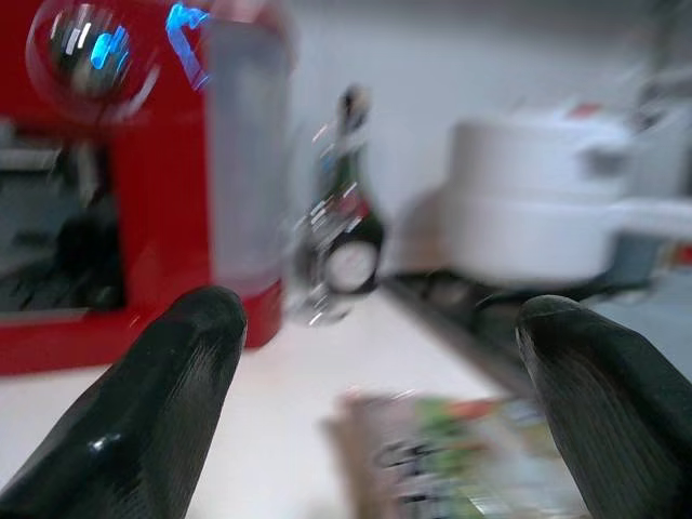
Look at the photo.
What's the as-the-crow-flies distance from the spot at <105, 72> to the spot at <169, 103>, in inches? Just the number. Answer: 1.6
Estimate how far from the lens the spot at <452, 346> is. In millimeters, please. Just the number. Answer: 406
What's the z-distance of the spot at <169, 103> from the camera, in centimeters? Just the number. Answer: 30.0
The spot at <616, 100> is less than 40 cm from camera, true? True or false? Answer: False.
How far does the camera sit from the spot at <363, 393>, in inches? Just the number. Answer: 12.9
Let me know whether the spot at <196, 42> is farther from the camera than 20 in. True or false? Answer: False.
